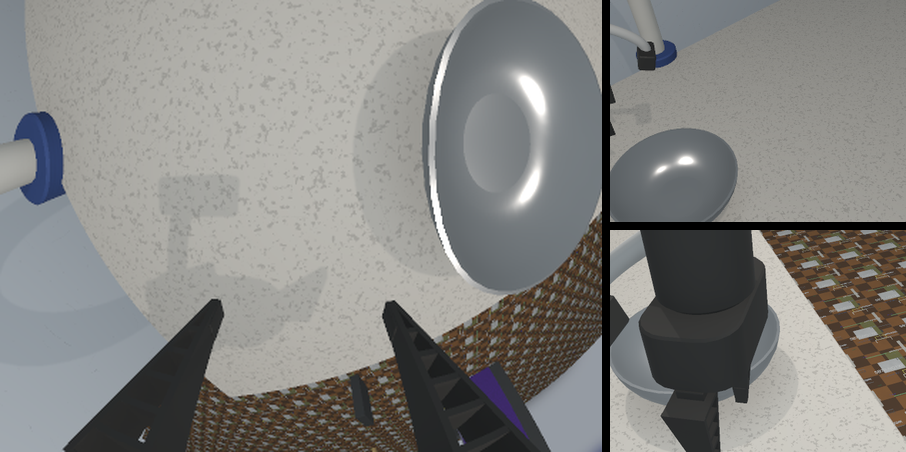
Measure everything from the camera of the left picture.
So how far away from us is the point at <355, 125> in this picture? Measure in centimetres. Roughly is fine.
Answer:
14
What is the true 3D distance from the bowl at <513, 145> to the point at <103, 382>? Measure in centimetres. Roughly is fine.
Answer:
53
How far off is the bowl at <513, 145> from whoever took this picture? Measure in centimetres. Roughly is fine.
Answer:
13
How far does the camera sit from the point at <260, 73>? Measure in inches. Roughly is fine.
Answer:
5
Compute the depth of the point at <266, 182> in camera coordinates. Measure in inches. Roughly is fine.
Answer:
6
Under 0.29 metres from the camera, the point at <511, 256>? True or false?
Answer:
True.
